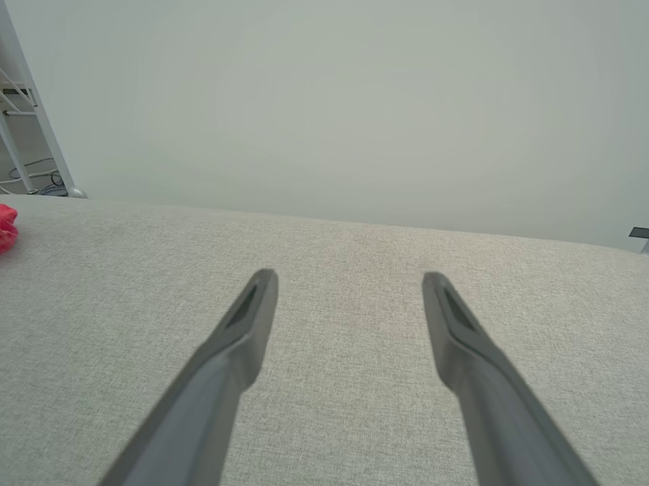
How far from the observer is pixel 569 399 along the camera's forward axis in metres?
0.248

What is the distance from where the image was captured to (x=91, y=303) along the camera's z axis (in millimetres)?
324

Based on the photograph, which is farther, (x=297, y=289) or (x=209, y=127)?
(x=209, y=127)

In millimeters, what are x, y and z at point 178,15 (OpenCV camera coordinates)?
(-231, -362, 577)

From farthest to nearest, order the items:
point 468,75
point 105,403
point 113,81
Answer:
point 113,81 > point 468,75 > point 105,403

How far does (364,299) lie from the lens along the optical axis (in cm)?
33.3

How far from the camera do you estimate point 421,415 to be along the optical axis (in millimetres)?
239

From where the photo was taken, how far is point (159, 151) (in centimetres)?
72.7

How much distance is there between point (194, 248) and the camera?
1.326 ft

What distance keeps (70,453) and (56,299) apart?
0.524 feet

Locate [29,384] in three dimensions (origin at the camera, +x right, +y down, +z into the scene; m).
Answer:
(-0.211, 0.102, 0.258)

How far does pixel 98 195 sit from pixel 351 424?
0.821m

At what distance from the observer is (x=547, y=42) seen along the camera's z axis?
0.492 metres

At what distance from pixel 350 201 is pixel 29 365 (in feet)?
1.761

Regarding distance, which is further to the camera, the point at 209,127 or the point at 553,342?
the point at 209,127

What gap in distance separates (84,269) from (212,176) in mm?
399

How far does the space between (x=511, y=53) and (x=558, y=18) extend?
68 mm

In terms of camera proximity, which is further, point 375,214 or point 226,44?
point 375,214

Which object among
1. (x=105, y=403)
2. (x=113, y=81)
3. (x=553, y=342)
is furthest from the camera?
(x=113, y=81)

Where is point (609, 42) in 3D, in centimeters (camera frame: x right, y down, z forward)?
(39.5, -27.9, 47.5)

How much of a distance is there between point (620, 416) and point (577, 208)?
48.2cm

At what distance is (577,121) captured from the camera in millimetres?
539

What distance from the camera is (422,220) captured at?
690mm
